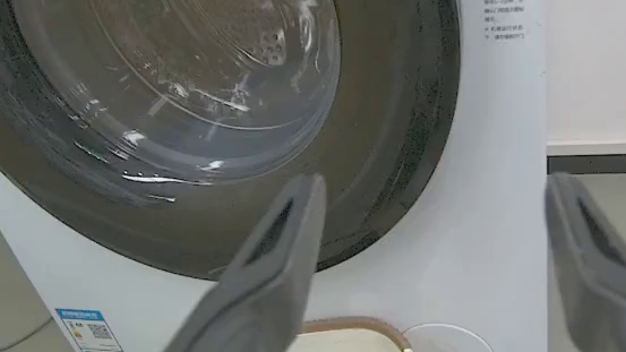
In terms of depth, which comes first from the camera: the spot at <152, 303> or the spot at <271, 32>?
the spot at <271, 32>
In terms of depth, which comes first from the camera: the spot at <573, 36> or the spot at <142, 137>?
the spot at <142, 137>
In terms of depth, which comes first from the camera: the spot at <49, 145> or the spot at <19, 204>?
the spot at <49, 145>
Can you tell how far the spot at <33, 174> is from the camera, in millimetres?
about 591 millimeters
